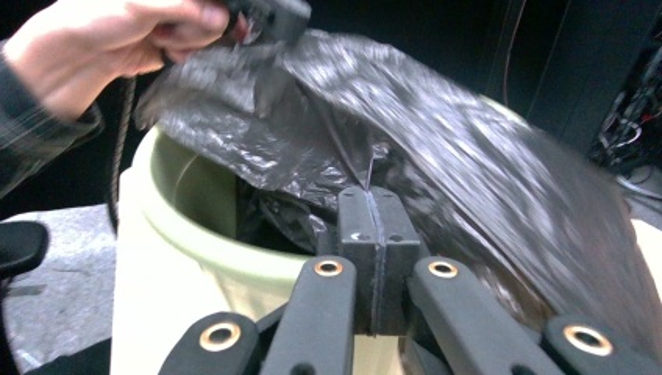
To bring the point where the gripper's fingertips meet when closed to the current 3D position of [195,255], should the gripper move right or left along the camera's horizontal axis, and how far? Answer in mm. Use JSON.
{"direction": "left", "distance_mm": 55}

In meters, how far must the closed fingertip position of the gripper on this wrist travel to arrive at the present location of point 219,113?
0.109

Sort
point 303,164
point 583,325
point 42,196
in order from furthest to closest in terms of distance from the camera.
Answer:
point 42,196, point 303,164, point 583,325

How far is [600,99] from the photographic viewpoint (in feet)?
4.334

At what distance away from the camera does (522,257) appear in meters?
0.111

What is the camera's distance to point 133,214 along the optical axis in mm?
423

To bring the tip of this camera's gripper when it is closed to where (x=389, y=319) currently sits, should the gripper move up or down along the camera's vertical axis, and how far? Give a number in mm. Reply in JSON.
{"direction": "down", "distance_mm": 25}

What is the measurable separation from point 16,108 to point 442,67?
4.955ft

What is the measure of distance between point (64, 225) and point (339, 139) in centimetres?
164.0

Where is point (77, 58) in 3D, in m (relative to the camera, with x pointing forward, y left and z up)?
(0.254, 0.191, 0.097)

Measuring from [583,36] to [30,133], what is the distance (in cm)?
164.4

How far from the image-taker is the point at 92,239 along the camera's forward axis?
131.9cm

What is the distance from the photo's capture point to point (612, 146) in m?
1.557

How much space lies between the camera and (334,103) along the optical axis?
170 mm

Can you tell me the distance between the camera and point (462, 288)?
0.066 m

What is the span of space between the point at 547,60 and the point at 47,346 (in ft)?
6.613

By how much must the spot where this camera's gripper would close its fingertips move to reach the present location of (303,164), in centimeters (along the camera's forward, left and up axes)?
(5.4, 2.2, 1.8)

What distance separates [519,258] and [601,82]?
1595 mm

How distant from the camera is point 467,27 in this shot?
1.425m

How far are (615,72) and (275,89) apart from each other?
157.2cm

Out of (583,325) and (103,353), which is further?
(103,353)

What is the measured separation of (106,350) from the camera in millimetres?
385

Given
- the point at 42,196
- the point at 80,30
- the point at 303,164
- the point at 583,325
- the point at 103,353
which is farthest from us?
the point at 42,196

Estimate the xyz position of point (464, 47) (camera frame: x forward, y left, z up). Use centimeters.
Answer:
(147.4, -58.5, 60.9)

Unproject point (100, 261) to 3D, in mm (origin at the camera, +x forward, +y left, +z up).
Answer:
(1230, 839, -272)

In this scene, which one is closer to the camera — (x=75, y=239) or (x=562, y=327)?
(x=562, y=327)
